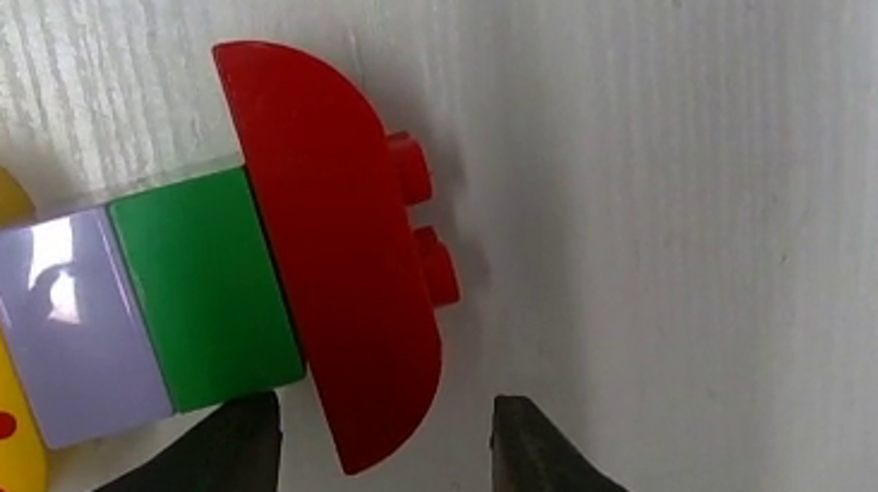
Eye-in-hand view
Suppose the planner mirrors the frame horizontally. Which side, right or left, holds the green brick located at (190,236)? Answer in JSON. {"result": "right"}
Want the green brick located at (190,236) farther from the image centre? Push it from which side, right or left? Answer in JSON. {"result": "right"}
